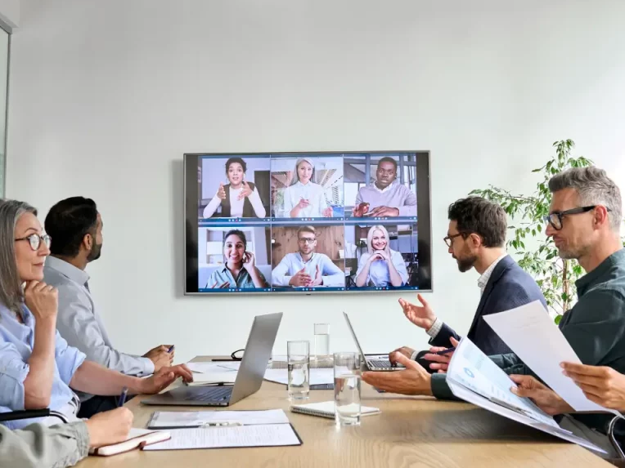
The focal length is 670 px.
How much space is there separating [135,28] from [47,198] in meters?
1.30

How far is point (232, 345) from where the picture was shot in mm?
4404

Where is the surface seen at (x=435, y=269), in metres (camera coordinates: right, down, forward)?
(0.81, 0.23, 4.39)

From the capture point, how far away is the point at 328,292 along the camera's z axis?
14.3ft

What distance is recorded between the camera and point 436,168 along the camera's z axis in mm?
4435

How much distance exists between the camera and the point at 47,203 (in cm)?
447

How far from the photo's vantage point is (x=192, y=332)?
441cm

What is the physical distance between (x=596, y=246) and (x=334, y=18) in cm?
293

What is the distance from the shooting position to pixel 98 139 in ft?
14.8

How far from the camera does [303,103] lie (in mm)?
4484

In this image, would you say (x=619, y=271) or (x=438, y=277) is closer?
(x=619, y=271)

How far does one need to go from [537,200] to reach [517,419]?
303 cm

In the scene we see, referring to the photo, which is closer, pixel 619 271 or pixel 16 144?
pixel 619 271

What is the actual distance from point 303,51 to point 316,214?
113 cm

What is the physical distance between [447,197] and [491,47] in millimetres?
1071

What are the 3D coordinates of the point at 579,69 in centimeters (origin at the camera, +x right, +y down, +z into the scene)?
(180, -111, 450)

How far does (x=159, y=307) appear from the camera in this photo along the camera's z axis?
14.5 feet

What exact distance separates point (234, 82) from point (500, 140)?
1.83m

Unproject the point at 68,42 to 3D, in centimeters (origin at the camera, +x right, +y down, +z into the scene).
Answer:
(-168, -131, 458)

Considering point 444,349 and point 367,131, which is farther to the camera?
point 367,131

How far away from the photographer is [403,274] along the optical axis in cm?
436
